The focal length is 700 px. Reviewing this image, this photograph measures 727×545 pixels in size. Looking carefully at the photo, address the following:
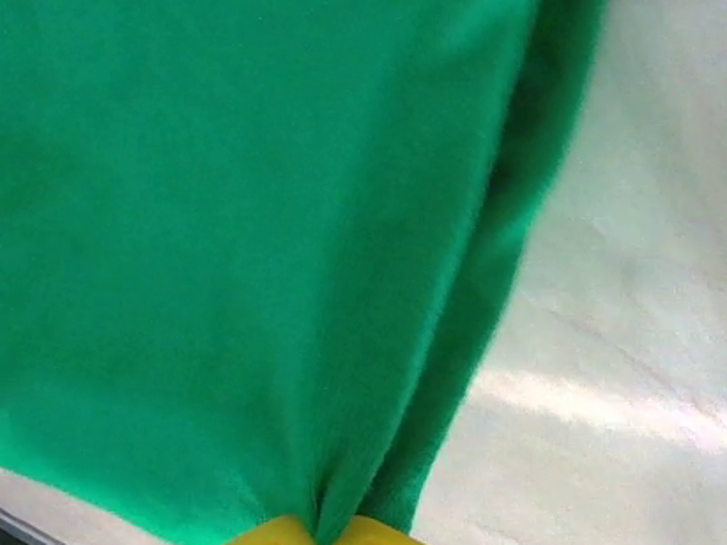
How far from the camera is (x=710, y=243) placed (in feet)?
0.502

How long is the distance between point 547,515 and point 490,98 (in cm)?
11.2

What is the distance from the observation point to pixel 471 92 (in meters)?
0.157

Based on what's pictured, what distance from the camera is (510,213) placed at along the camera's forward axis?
0.168 metres

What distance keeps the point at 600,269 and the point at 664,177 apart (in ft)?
0.082

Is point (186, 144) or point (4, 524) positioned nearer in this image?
point (186, 144)

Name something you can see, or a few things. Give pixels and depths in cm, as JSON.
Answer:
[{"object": "shirt", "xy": [214, 186], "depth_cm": 20.2}]

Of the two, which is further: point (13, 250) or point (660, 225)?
point (13, 250)

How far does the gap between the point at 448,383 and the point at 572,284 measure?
0.040 meters

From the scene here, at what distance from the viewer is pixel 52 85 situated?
23.2cm

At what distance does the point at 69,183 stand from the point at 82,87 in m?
0.032

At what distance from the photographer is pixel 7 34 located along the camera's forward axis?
244mm

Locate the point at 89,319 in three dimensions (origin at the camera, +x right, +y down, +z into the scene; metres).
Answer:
(-0.088, 0.015, 0.217)

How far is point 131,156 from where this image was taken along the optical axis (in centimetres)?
21.7

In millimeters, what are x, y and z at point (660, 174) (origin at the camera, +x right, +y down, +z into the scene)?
(64, -21, 155)

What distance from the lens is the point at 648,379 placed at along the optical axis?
166 mm

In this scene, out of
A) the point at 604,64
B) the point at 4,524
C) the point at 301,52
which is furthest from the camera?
the point at 4,524

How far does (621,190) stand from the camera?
16.0 centimetres
